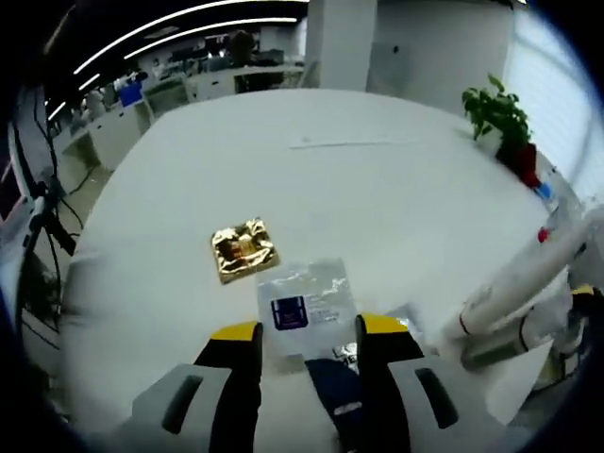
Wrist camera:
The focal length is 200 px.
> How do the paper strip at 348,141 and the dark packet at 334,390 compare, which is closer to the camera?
The dark packet.
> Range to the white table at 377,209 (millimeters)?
Roughly 259 millimeters.
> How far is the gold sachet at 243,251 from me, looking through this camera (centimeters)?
Roughly 20.5 centimeters.
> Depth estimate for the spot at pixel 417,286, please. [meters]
Roughly 0.185 meters.
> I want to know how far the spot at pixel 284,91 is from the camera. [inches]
Roughly 29.1 inches.
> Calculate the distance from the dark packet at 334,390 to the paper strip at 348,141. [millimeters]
Roughly 420 millimeters.
